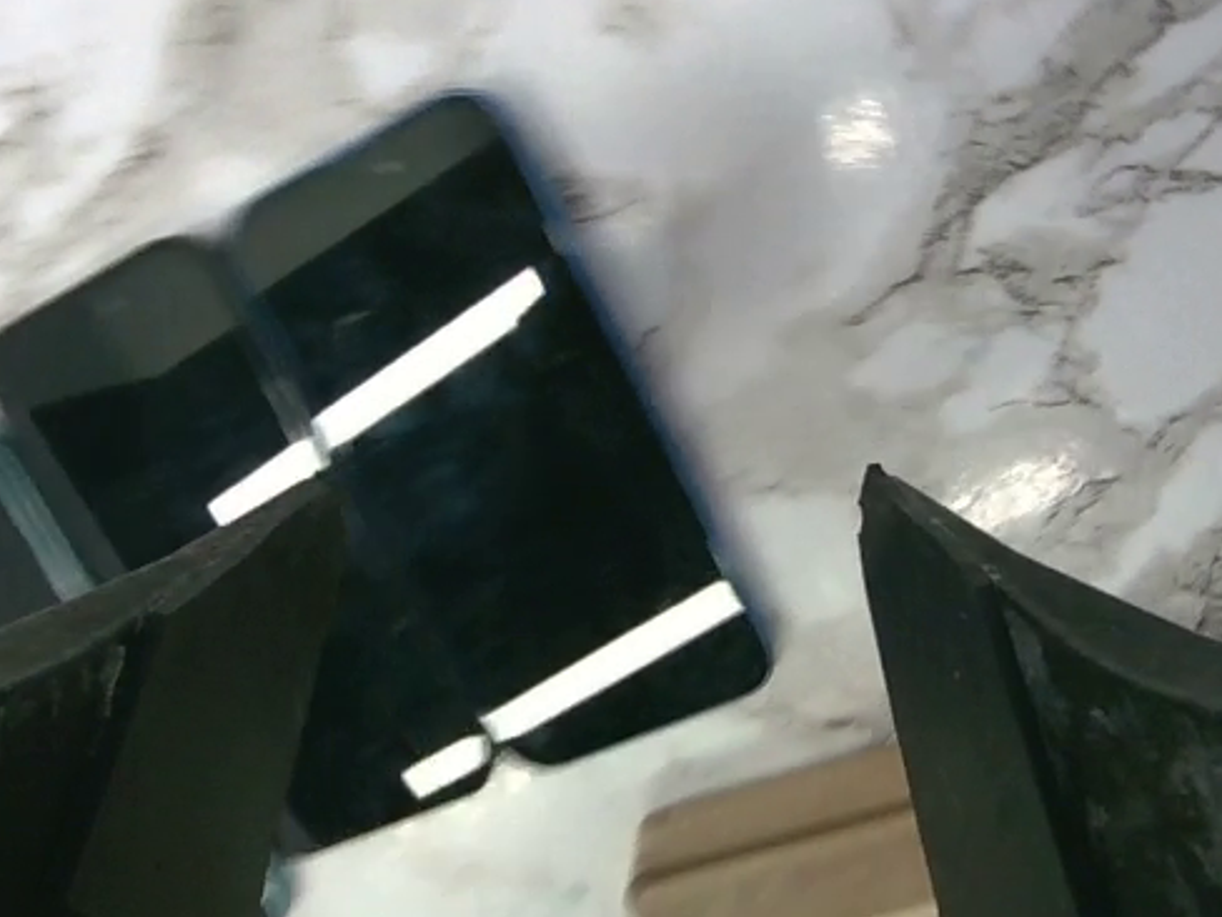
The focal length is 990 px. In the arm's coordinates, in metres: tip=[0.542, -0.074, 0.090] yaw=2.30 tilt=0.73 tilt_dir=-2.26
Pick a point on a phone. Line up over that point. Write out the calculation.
Phone: at (512, 472)
Spot straight below the gripper: (650, 416)
Offset right in the image ≈ -0.031 m
Offset up in the image ≈ -0.012 m
Image right, in the arm's axes = (cos(yaw), sin(yaw)) = (cos(2.30), sin(2.30)) = (-0.666, 0.746)
Image up, in the arm's axes = (-sin(yaw), cos(yaw)) = (-0.746, -0.666)
Move = offset right · image right + offset up · image up = -0.031 · (-0.666, 0.746) + (-0.012) · (-0.746, -0.666) = (0.030, -0.015) m
Target = tip + move = (0.542, -0.074) + (0.030, -0.015) = (0.572, -0.089) m
Distance to move = √(0.030² + (-0.015)²) = 0.034 m
Lined up to begin with (within 0.02 m)? 0.034 ≥ 0.02, so no
